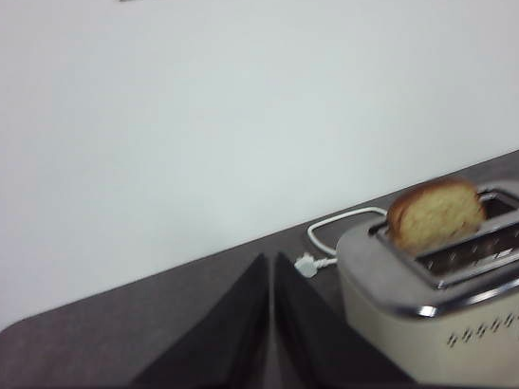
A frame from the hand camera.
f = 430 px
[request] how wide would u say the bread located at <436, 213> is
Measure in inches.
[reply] About 2.5 in, judging by the image.
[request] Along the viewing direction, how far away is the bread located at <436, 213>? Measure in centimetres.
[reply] I'd say 44.1 cm.
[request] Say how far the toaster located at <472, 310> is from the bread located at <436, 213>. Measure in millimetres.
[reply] Looks like 115 mm.
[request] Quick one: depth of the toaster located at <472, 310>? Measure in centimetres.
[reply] Approximately 34.8 cm.
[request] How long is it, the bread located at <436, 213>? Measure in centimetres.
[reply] I make the bread located at <436, 213> about 10.0 cm.
